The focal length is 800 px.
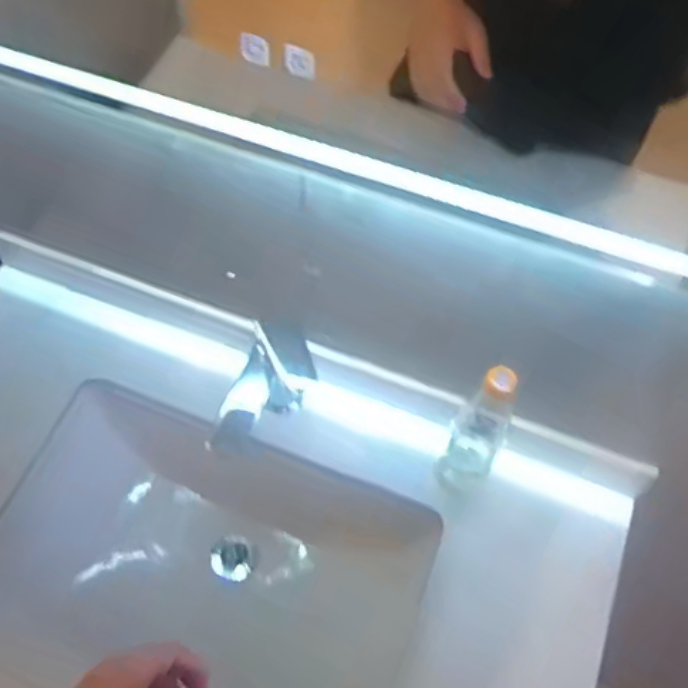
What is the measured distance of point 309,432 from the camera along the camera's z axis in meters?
0.905

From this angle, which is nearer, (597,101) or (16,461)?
(16,461)

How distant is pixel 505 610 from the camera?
80.7cm

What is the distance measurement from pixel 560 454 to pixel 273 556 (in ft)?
1.148

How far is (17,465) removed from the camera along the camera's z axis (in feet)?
2.754

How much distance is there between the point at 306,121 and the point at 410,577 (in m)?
0.714

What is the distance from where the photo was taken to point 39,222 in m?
1.001

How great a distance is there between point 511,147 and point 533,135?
0.115ft

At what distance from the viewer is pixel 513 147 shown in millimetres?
1118

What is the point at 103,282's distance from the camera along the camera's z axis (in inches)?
40.89

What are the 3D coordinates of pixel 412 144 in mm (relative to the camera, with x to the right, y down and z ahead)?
(104, -302, 1209)

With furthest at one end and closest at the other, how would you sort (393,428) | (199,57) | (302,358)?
1. (199,57)
2. (393,428)
3. (302,358)

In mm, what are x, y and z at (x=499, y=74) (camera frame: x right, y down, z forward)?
(207, -360, 1072)

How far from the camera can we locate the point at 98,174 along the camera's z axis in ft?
3.353

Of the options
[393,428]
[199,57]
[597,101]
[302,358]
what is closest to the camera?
[302,358]

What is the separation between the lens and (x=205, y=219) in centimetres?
106.7

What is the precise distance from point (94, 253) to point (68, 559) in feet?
1.287

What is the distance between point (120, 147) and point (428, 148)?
1.499 ft

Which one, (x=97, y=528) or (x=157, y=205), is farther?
(x=157, y=205)

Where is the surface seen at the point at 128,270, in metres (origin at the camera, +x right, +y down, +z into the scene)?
(-0.290, -0.099, 1.063)

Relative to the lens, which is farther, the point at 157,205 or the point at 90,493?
the point at 157,205

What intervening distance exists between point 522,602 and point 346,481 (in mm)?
212

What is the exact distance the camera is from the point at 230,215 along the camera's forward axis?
1071 millimetres
